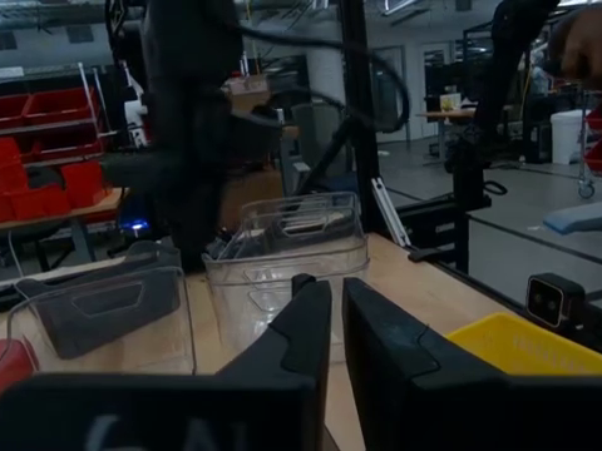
| the spot at pixel (414, 50) depth estimate | 15 feet |
| farther object (the spot at pixel (30, 140) | the spot at pixel (487, 372)) | the spot at pixel (30, 140) |
| direct distance the spot at pixel (444, 283)–the spot at pixel (95, 59) | 16 feet |
